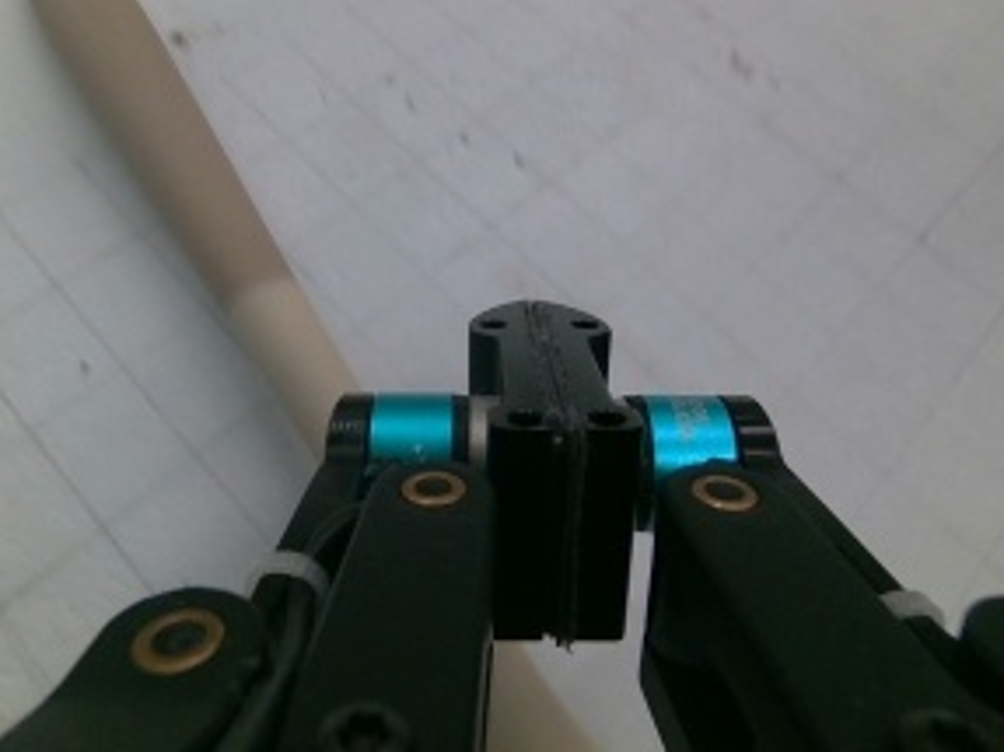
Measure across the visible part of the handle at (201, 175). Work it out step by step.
Actual size ~ 1.6 cm
Opposite edges: (160, 202), (225, 161)
Size in pixels = sqrt((225 - 160)**2 + (202 - 161)**2) = 77 px
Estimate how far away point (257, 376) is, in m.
0.15
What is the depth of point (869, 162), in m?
0.20
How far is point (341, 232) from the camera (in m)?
0.17
